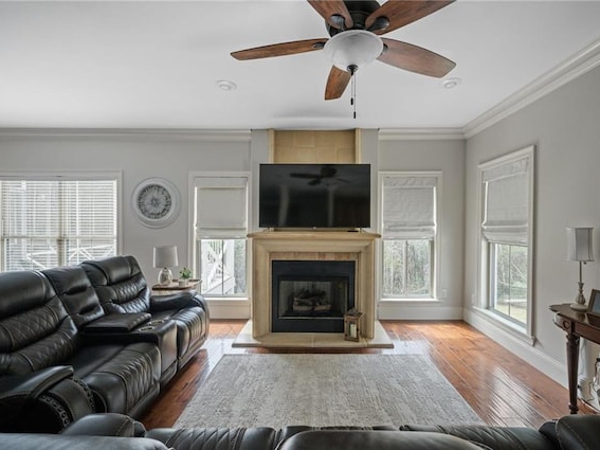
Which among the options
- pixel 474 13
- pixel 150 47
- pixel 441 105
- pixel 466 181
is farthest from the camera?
pixel 466 181

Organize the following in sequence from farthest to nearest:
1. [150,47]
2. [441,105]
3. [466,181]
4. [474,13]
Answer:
[466,181] > [441,105] > [150,47] > [474,13]

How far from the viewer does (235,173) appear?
4862mm

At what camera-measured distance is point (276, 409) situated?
2485 millimetres

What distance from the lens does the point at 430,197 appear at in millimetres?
4713

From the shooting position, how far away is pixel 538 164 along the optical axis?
3135 millimetres

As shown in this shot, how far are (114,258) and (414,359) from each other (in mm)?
3289

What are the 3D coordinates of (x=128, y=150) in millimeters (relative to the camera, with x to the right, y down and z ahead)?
(-2577, -1120, 4955)

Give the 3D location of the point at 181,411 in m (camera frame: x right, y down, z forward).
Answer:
(-0.91, 1.44, 2.51)

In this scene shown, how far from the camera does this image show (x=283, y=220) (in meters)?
4.29

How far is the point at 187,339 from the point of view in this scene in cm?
307

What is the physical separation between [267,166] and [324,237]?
4.08 feet

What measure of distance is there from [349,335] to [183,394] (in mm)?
1959

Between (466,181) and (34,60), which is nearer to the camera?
(34,60)

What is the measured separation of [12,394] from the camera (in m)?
1.59

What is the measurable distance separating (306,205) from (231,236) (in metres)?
1.35

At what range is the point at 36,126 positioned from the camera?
190 inches

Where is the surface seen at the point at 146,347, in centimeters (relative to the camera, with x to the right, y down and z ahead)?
(-116, 93, 248)

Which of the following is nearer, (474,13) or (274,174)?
(474,13)

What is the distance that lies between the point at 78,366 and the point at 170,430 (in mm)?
1280

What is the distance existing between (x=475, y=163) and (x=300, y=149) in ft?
8.19

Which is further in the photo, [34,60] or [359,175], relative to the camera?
[359,175]

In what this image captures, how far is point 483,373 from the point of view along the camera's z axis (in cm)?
304
